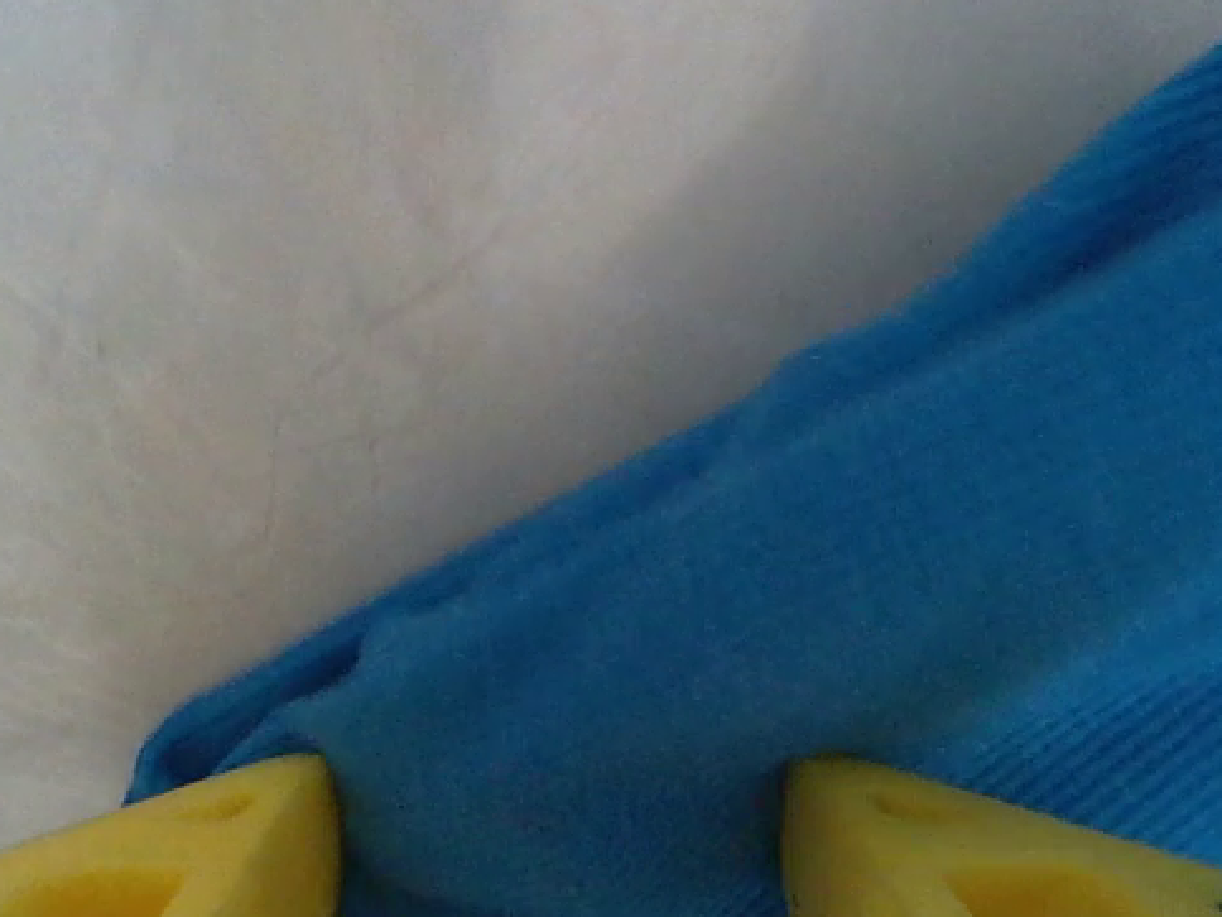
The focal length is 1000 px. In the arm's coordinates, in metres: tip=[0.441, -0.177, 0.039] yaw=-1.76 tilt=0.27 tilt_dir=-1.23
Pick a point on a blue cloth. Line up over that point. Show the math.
Blue cloth: pixel (1031, 544)
Spot straight below the gripper: (562, 808)
Offset right in the image ≈ 0.037 m
Offset up in the image ≈ 0.029 m
Image right, in the arm's axes = (cos(yaw), sin(yaw)) = (cos(-1.76), sin(-1.76)) = (-0.188, -0.982)
Image up, in the arm's axes = (-sin(yaw), cos(yaw)) = (0.982, -0.188)
Move = offset right × image right + offset up × image up = 0.037 × (-0.188, -0.982) + 0.029 × (0.982, -0.188) = (0.022, -0.042) m
Goal = tip + move = (0.441, -0.177) + (0.022, -0.042) = (0.463, -0.219) m
Distance to move = √(0.022² + (-0.042)²) = 0.047 m
Already lined up (within 0.02 m)? 0.047 ≥ 0.02, so no
